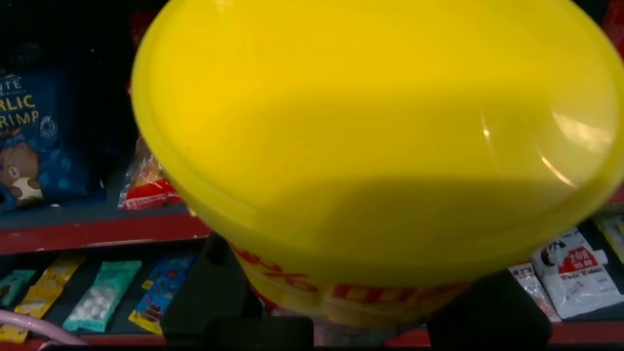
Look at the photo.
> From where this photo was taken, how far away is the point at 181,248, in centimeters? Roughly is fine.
87 cm.
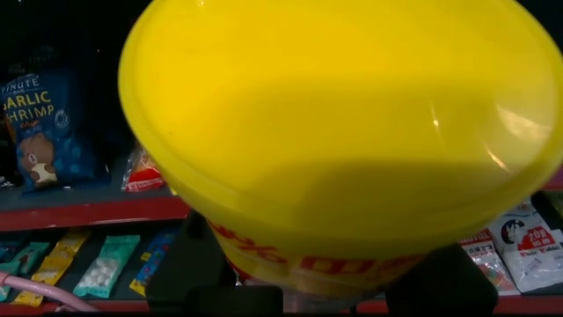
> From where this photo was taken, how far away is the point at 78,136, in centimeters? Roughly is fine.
52 cm.
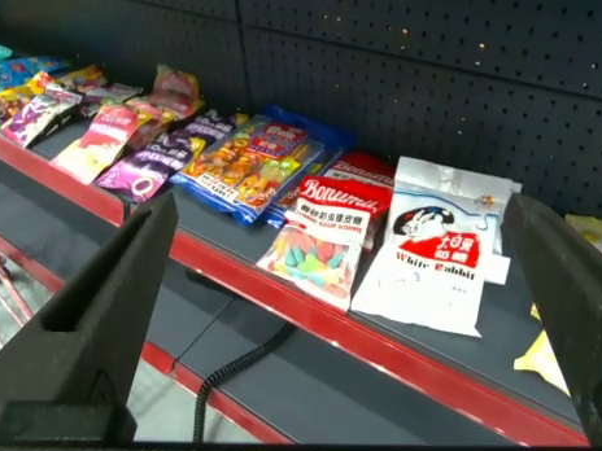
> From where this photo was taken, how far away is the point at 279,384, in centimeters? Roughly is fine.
82 cm.
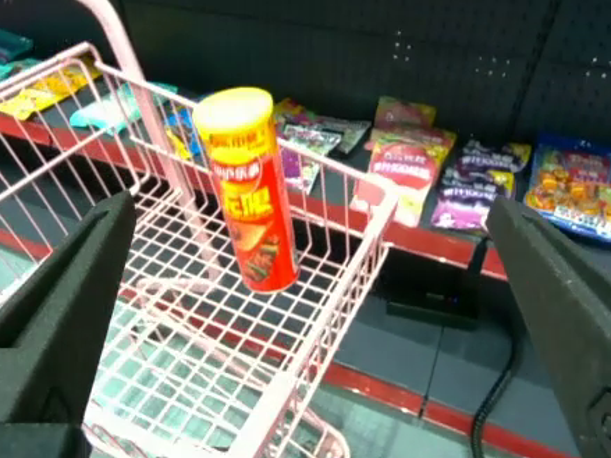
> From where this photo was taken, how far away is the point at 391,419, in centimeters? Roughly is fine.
94 cm.
